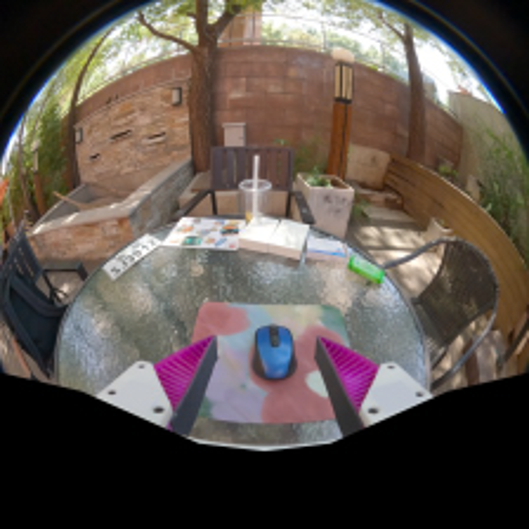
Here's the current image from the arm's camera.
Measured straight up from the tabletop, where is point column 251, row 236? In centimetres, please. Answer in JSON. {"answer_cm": 2.6}
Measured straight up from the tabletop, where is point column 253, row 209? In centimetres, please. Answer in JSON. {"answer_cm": 3.8}
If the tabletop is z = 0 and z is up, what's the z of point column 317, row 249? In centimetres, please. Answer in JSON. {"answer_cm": 1.6}
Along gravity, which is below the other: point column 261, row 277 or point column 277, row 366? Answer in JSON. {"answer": "point column 261, row 277"}
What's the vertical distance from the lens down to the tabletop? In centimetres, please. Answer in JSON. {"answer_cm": 29.6}
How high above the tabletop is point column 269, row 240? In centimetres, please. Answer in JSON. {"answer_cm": 2.5}
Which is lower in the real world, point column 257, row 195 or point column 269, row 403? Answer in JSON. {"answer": "point column 269, row 403"}
